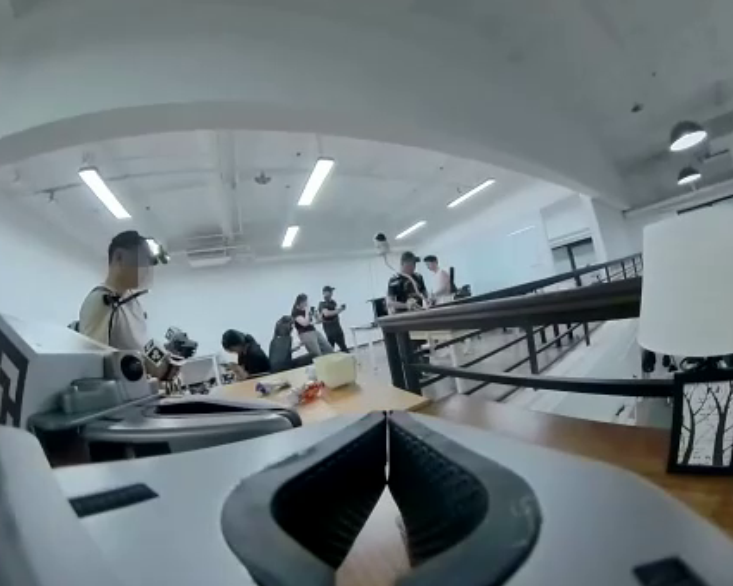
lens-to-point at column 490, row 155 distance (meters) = 1.94
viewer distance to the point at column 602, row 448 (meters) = 0.31
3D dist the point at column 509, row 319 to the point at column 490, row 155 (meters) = 1.92
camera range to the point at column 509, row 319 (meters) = 0.64
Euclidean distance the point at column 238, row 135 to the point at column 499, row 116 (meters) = 2.85
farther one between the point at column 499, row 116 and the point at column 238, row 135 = point at column 238, row 135
